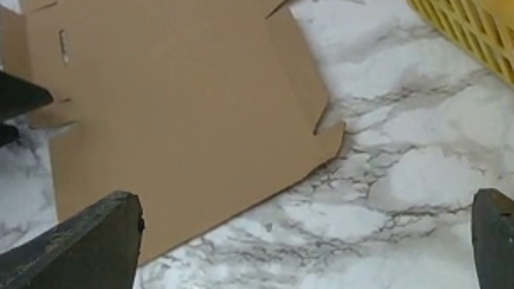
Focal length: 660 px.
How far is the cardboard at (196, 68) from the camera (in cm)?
58.3
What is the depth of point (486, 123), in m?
0.46
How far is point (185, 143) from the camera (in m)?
0.53
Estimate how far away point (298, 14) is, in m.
0.56
